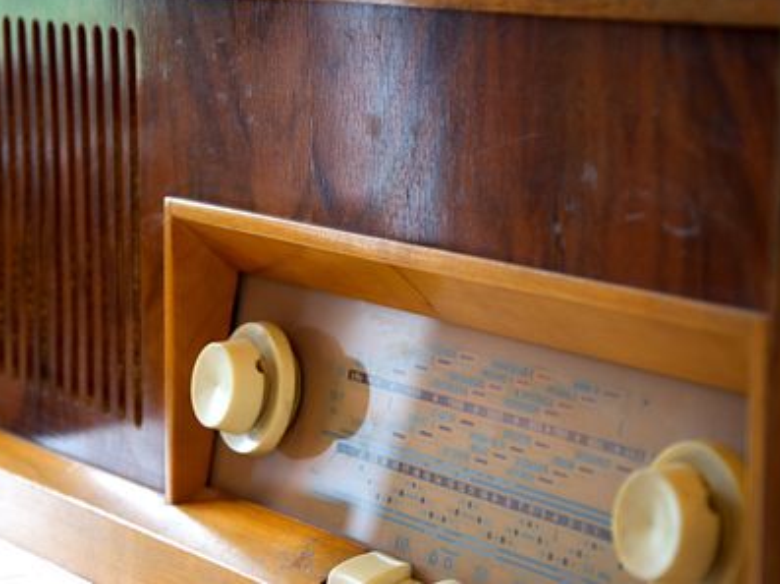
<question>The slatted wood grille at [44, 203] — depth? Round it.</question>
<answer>0.87 m.</answer>
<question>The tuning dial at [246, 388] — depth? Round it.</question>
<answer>0.78 m.</answer>
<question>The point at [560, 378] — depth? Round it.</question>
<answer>0.71 m.</answer>
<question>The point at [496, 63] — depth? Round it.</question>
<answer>0.69 m.</answer>
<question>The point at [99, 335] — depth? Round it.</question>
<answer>0.85 m.</answer>
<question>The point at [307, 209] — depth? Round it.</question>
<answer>0.75 m.</answer>
